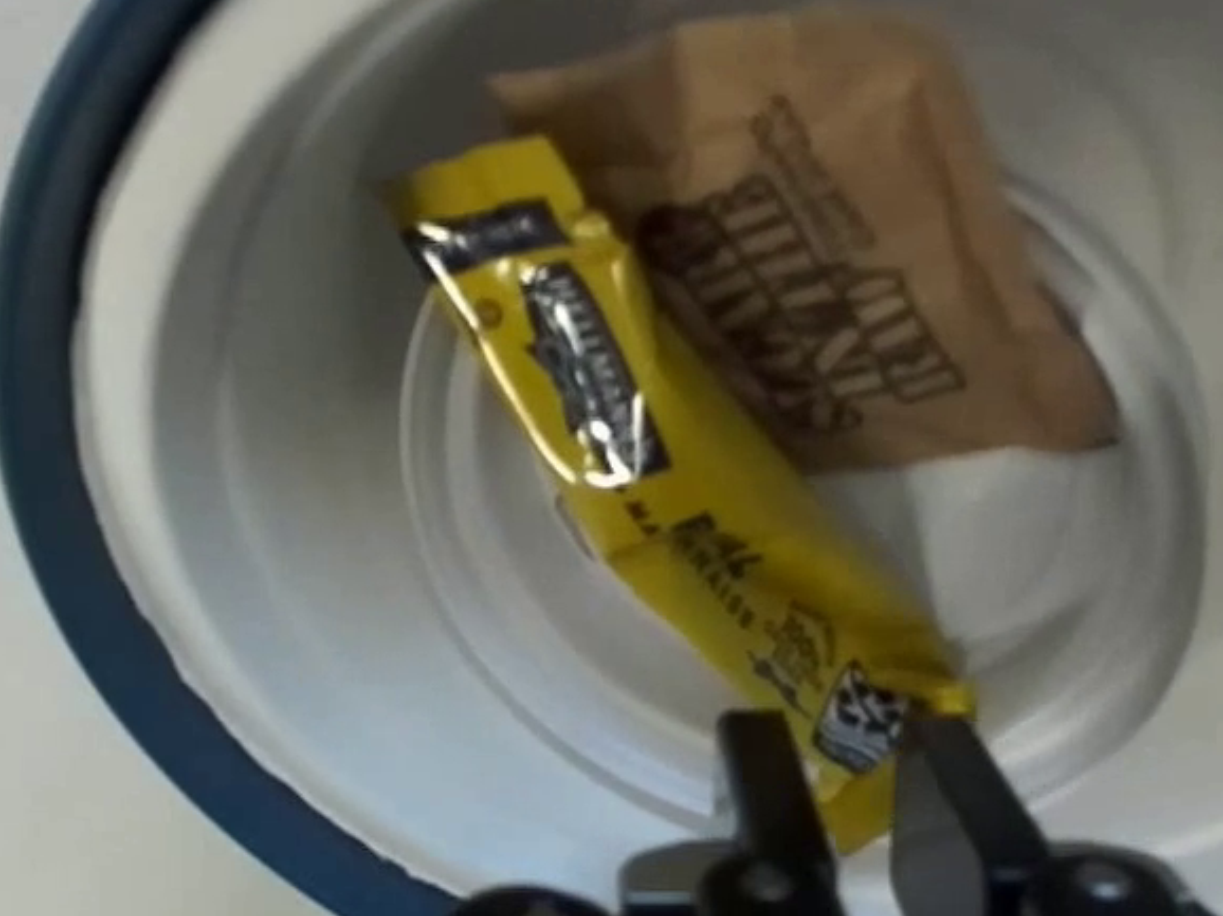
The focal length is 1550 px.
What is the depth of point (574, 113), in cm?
13.6
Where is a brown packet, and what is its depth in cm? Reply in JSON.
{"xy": [851, 244], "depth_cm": 13.7}
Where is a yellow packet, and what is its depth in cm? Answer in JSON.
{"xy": [673, 474], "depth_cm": 15.8}
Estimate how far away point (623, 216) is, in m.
0.14
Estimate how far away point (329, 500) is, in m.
0.18
